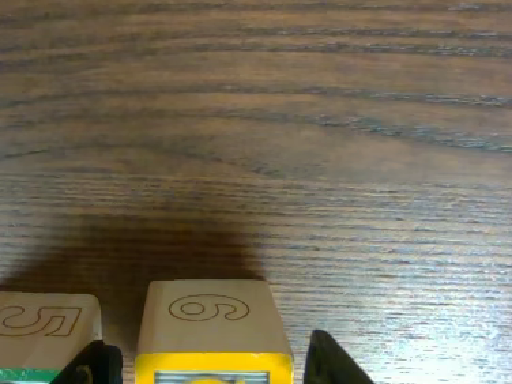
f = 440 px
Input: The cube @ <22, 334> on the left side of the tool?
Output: yes
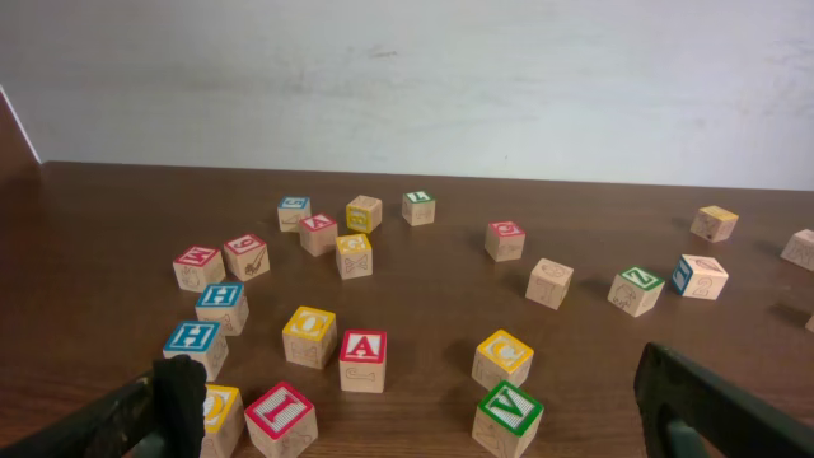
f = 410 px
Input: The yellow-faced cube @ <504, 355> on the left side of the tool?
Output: no
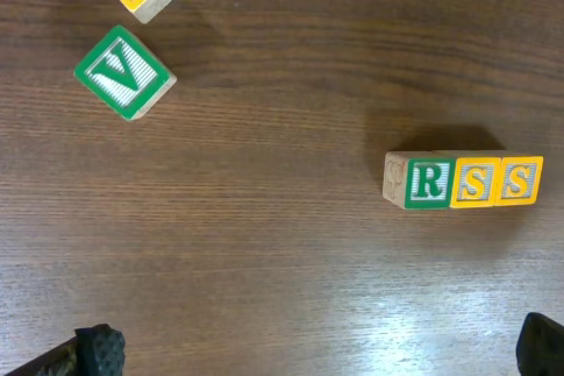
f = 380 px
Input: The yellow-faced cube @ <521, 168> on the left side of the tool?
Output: no
